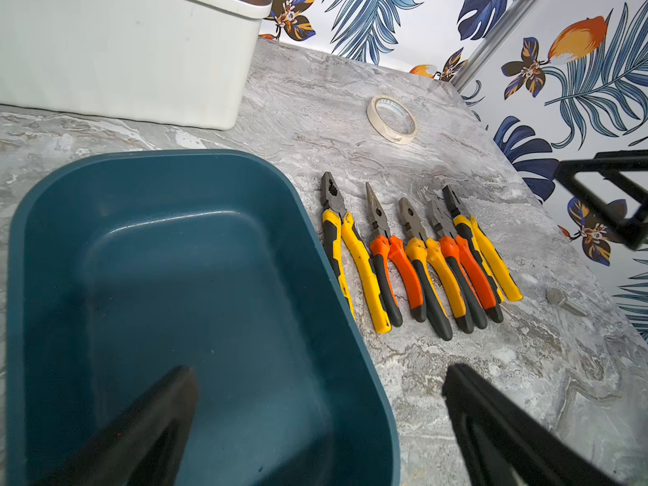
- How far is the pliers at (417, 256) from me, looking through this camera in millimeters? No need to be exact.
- 313 mm
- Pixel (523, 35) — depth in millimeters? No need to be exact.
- 605 mm
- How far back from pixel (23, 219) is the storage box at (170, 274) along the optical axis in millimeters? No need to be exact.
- 73 mm
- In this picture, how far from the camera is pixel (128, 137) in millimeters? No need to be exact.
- 251 mm
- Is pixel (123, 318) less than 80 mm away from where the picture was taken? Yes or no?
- no
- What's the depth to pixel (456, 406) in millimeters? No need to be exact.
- 90 mm
